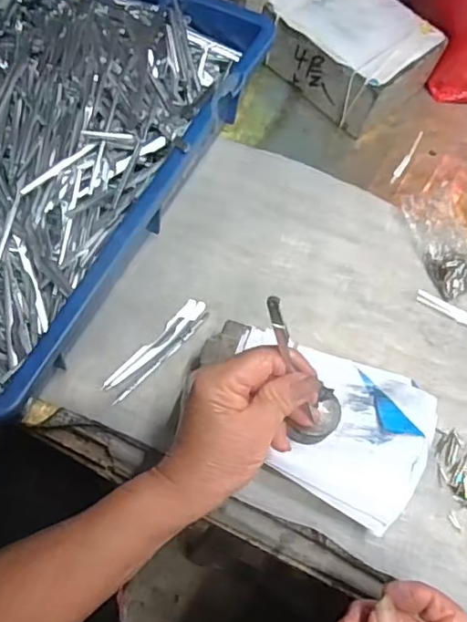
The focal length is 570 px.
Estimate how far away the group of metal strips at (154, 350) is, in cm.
47.2
